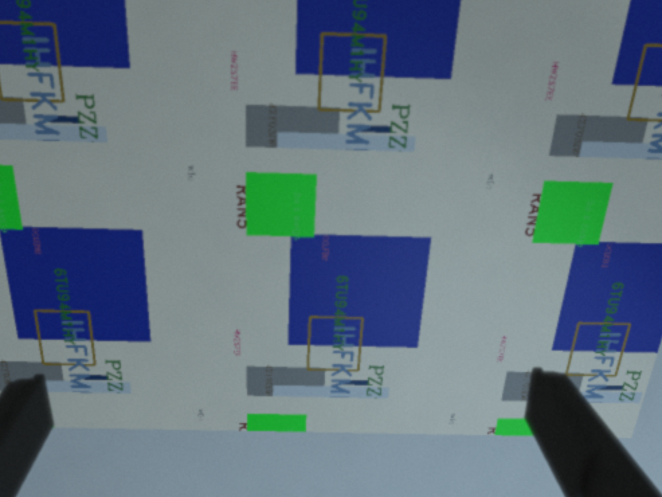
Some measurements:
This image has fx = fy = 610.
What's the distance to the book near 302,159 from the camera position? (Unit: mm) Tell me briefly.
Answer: The book near 302,159 has a depth from the camera of 172 mm.
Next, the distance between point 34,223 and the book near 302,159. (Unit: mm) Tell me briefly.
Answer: The distance from point 34,223 to the book near 302,159 is 82 mm.
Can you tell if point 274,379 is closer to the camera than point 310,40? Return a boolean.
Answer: False
